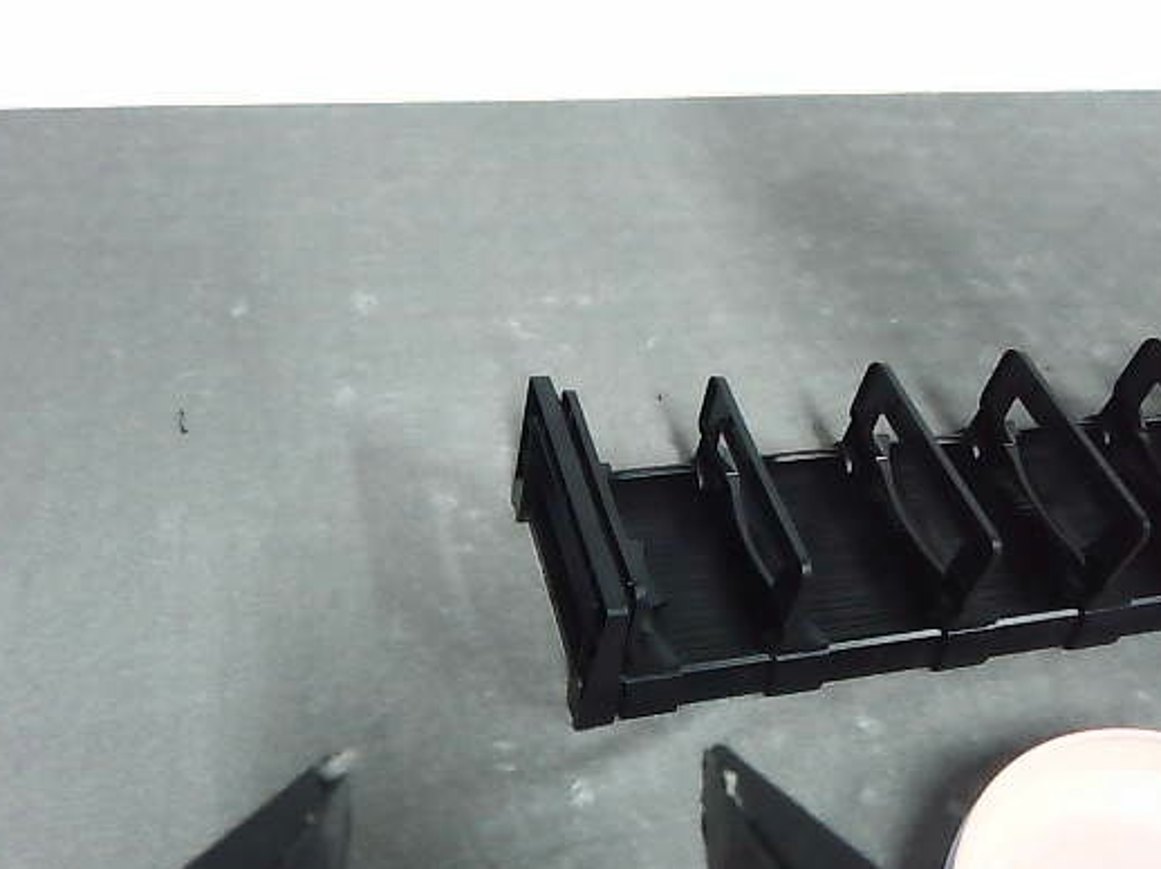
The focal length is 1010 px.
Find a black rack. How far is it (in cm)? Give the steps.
Pixel: (738, 570)
Opposite edges: (867, 373), (884, 671)
Size in pixels = sqrt((884 - 867)**2 + (671 - 373)**2) = 298 px
Actual size ~ 13.1 cm
Depth = focal length * actual size / size in pixels = 1010 * 13.1 / 298 = 44.4 cm
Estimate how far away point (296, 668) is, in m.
0.407
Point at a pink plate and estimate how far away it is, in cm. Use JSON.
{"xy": [1085, 867], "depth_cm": 38.2}
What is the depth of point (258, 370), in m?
0.512
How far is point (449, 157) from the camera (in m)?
0.650
